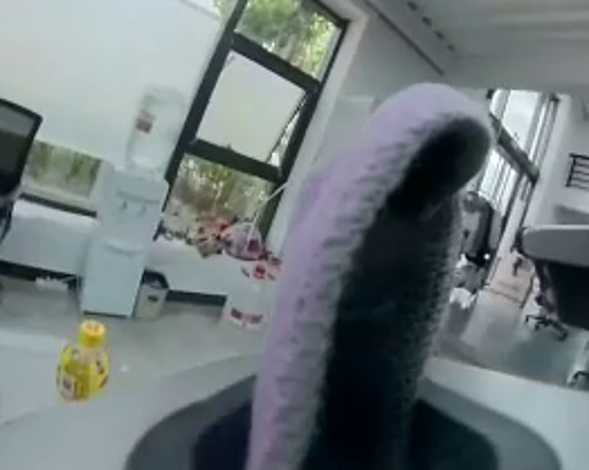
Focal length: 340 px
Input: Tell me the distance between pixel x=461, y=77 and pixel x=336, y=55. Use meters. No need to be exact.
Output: roughly 1.40 meters
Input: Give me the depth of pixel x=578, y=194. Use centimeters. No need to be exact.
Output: roughly 594 centimeters
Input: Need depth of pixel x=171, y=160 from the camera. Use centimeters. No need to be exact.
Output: roughly 235 centimeters
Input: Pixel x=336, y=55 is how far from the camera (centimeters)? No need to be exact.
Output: roughly 267 centimeters
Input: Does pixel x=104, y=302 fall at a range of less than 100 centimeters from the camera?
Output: no
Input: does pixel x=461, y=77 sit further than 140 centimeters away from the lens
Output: yes
